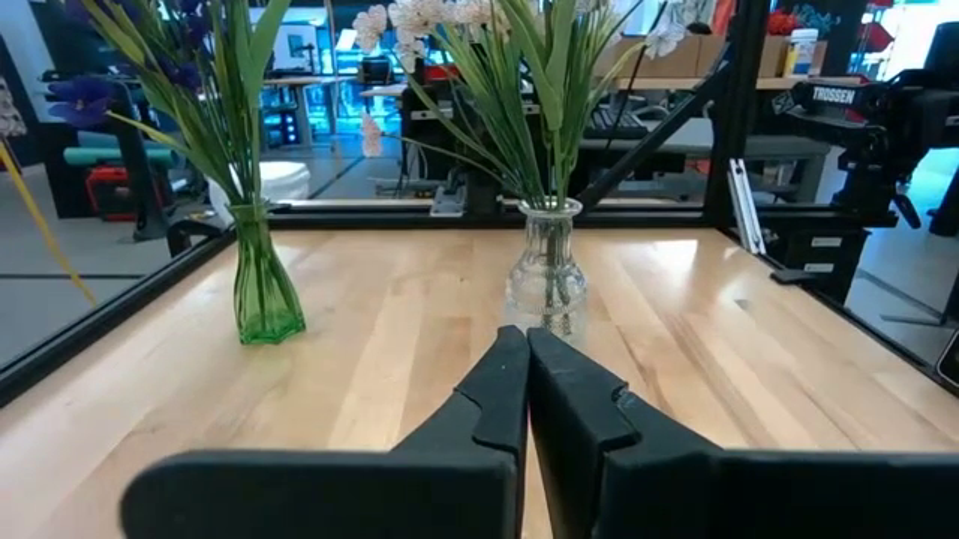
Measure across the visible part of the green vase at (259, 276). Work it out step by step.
Physical size ≈ 12.6 cm
Endpoints: (243, 206), (275, 343)
Size in pixels = √((275 − 243)² + (343 − 206)²) = 141 px
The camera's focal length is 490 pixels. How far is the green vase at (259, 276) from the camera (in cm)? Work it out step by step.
Depth = focal length × physical size / size in pixels = 490 × 12.6 / 141 = 43.8 cm
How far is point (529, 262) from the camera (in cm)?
36.9
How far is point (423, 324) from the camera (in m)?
0.48
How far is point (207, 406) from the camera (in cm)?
36.1
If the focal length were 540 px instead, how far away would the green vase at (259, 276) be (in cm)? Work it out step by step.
Depth = focal length × physical size / size in pixels = 540 × 12.6 / 141 = 48.3 cm
